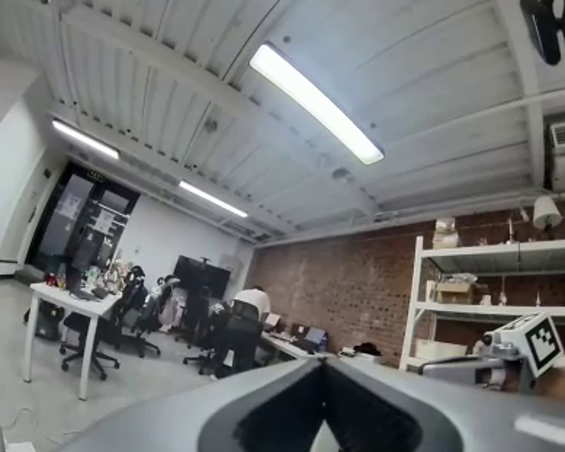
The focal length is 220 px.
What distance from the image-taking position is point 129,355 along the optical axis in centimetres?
236.4

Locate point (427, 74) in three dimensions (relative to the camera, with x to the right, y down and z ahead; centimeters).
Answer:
(99.0, -113.2, 122.2)

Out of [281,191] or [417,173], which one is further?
[281,191]

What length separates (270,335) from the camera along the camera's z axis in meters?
3.21

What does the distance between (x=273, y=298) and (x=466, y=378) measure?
163.16 inches

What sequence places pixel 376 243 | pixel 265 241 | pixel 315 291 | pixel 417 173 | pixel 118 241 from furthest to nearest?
1. pixel 265 241
2. pixel 118 241
3. pixel 315 291
4. pixel 376 243
5. pixel 417 173

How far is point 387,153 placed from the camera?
2082mm

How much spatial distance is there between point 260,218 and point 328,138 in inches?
94.64

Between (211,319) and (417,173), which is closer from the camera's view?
(417,173)

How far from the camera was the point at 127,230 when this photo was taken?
398.7cm

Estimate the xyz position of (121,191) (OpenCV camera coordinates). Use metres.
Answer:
(-3.274, -0.756, 4.069)

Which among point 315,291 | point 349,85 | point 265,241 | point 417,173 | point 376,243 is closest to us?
point 349,85

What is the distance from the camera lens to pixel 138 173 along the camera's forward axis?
3.72 m

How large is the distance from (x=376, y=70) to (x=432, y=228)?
6.081ft

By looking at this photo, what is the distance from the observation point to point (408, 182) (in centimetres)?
235.0

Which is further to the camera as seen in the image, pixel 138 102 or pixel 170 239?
pixel 170 239

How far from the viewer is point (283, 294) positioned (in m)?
3.91

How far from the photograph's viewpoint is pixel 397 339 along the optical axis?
1.97m

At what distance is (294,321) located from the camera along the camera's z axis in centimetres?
337.4

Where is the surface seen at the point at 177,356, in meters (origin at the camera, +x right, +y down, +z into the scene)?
(-1.673, 1.951, 2.932)

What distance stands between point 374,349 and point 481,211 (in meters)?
1.89

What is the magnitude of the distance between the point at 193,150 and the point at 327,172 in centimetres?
197.8

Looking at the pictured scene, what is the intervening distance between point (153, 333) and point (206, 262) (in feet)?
6.03
